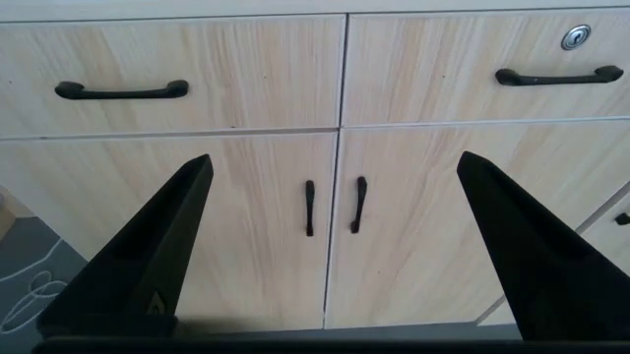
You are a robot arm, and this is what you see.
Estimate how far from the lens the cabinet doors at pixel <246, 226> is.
Close to 50.8 centimeters.
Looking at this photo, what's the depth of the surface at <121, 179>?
The depth is 41.6 centimeters.
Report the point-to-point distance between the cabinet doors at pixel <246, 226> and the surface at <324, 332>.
Estimated: 56.3 centimeters.
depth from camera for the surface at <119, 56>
Looks like 29.4 centimeters.
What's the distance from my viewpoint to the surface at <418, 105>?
It's roughly 35.6 centimeters from the lens.
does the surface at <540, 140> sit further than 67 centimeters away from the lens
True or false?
false
